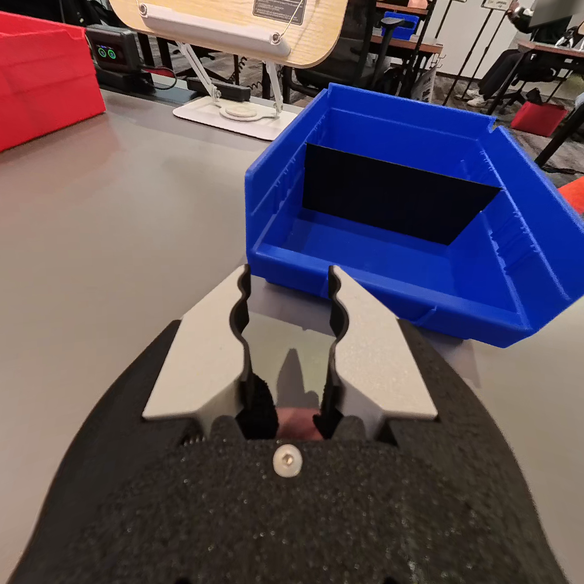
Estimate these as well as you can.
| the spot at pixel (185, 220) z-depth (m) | 0.28 |
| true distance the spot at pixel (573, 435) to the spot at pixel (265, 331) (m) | 0.23 |
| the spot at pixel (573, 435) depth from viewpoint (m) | 0.17 |
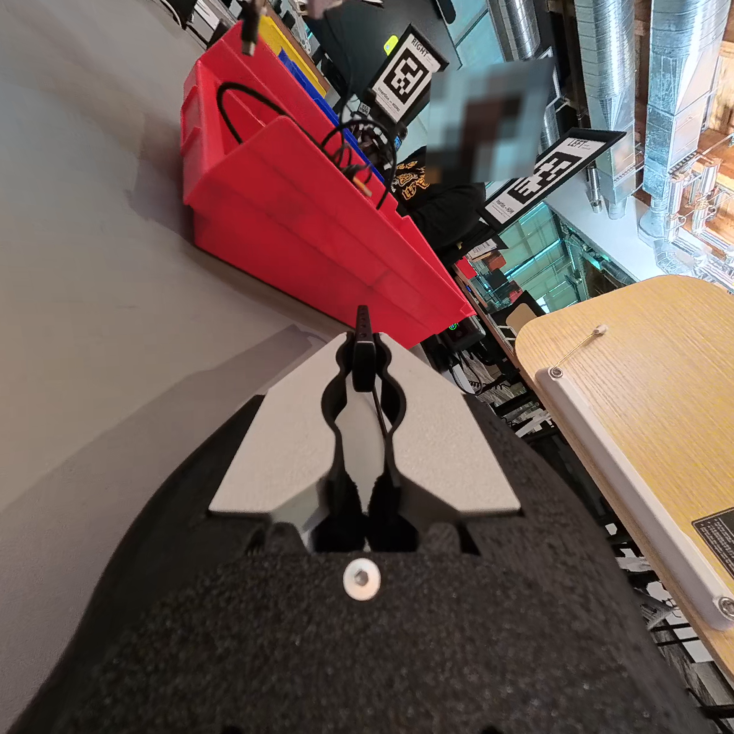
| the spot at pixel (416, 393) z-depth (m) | 0.10 |
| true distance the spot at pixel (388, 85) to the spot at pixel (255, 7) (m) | 1.63 |
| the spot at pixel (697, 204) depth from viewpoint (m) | 3.43 |
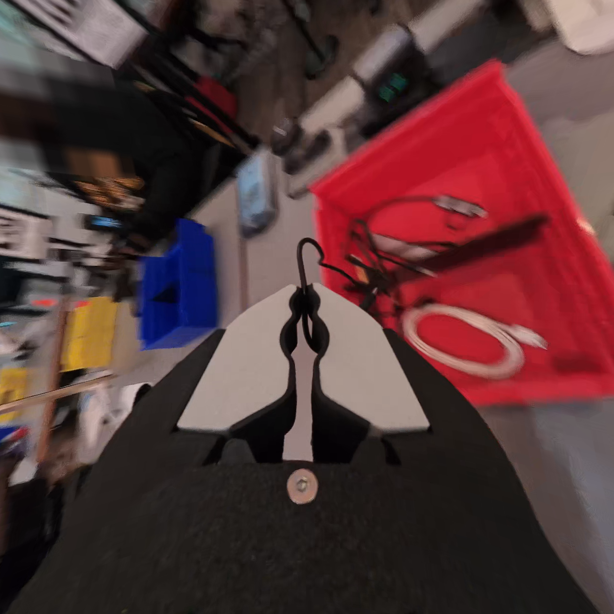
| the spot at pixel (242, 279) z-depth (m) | 0.59 |
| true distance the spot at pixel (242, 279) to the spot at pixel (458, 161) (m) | 0.44 |
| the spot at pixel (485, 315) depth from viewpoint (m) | 0.29 |
